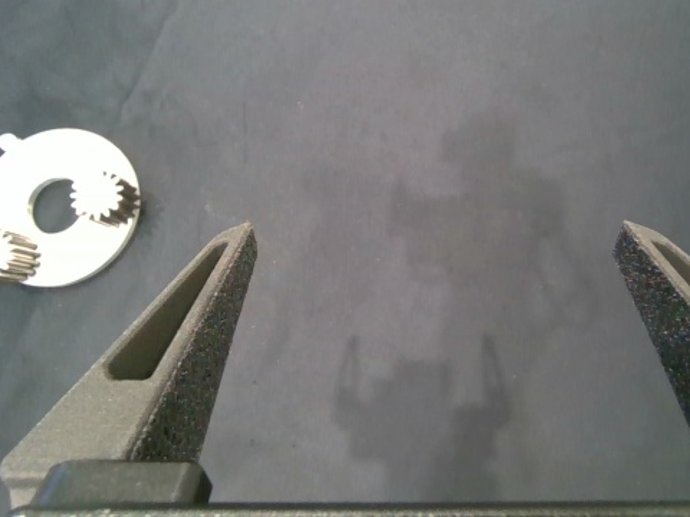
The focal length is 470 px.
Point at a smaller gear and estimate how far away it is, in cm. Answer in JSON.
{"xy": [2, 256], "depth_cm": 34.8}
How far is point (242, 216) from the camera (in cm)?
39.7
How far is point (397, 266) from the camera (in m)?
0.385
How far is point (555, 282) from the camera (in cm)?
37.8
